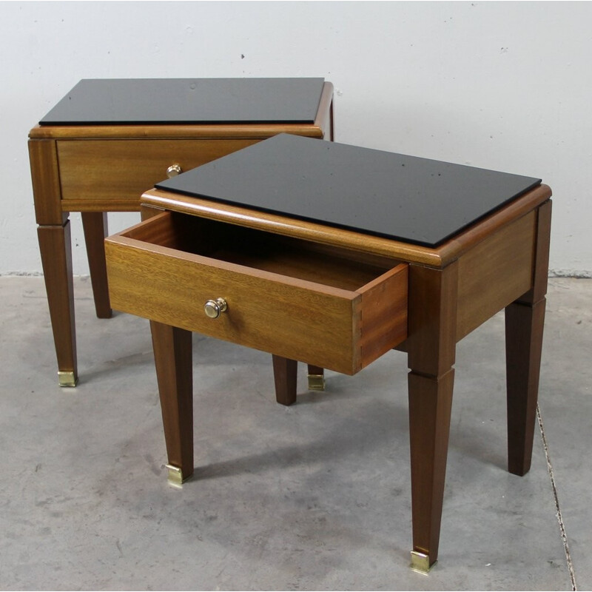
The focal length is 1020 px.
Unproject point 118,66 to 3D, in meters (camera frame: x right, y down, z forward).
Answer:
(-0.46, -0.60, 2.66)

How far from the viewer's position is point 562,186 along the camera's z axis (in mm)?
2672

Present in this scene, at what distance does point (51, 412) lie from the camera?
2.12 m

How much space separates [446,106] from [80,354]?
1.11m

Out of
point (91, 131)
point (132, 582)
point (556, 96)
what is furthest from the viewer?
point (556, 96)

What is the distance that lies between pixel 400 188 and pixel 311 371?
670 millimetres

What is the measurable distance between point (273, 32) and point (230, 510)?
1314mm

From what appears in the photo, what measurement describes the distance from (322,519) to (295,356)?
46cm

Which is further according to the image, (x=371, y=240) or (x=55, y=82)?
(x=55, y=82)

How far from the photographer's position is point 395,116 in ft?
8.66

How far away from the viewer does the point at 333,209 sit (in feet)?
4.96

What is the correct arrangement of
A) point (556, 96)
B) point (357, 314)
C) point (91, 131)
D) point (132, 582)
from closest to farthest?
point (357, 314), point (132, 582), point (91, 131), point (556, 96)

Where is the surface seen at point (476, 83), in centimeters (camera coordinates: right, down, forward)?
(46, -54, 259)

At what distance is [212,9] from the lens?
8.44 feet

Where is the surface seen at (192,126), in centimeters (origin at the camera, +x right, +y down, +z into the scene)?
(-20, -32, 195)

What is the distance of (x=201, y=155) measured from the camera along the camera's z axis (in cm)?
196

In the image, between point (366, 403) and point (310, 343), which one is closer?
point (310, 343)

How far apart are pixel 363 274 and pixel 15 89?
4.74ft

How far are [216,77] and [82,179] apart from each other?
0.75 m

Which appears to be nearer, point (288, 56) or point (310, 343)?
point (310, 343)

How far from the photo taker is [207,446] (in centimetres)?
198

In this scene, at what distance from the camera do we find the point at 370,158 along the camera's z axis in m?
1.76

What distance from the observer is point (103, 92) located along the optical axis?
2191 millimetres
